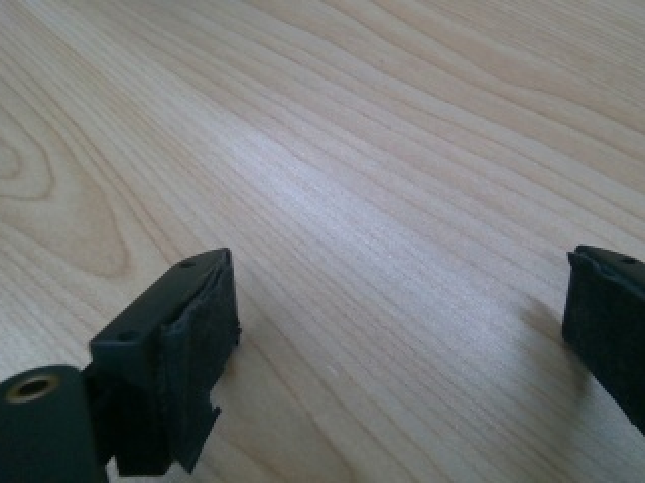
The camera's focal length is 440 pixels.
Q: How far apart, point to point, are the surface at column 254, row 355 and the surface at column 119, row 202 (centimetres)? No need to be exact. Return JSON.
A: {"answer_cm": 6}
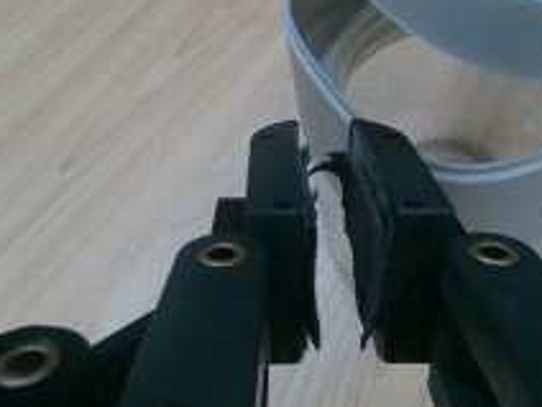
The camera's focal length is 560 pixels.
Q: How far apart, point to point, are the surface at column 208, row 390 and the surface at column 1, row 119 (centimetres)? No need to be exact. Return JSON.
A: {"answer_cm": 26}
